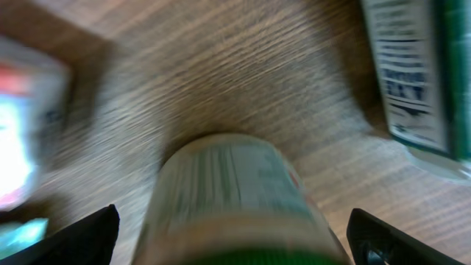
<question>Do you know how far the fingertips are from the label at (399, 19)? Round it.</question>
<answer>0.09 m</answer>
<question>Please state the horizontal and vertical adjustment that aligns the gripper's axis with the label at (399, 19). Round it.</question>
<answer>right 0.05 m, up 0.07 m</answer>
